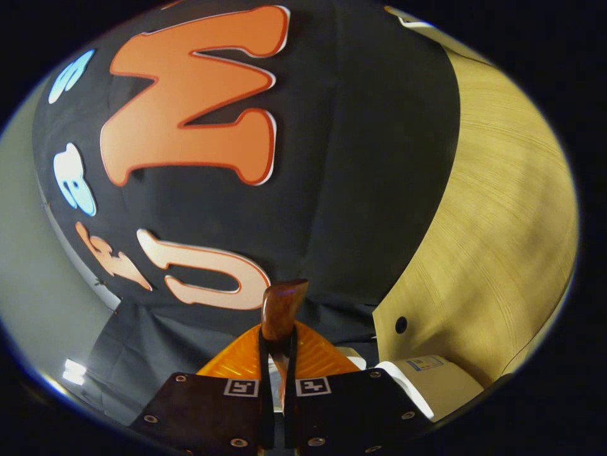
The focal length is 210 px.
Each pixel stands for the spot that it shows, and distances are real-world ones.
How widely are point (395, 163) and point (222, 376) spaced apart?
0.360 metres

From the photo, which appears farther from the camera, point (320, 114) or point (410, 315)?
point (410, 315)

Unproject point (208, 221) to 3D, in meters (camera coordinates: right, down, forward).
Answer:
(-0.164, -0.013, 0.326)

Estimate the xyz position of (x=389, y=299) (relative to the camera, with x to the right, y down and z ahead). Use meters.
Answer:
(0.266, 0.240, 0.540)

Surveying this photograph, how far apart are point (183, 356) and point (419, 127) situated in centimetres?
113.0

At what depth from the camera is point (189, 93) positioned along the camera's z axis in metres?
0.186

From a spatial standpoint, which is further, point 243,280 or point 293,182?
point 243,280

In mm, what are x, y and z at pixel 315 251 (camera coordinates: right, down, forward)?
(23, 51, 381)

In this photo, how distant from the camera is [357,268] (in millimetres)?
424

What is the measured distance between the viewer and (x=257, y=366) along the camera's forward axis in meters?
0.077

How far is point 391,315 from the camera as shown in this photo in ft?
1.693

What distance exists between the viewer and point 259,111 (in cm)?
22.5

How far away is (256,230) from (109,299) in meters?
1.254

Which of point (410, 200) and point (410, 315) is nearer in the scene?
point (410, 200)

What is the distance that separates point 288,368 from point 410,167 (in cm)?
35.8

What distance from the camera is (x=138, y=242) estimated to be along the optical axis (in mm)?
355

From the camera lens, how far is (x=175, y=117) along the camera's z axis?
0.205 m

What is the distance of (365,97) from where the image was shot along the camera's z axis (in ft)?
0.744

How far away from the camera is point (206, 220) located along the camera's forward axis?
0.324 m

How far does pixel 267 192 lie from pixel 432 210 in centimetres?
33.9

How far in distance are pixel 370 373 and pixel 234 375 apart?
0.205 feet
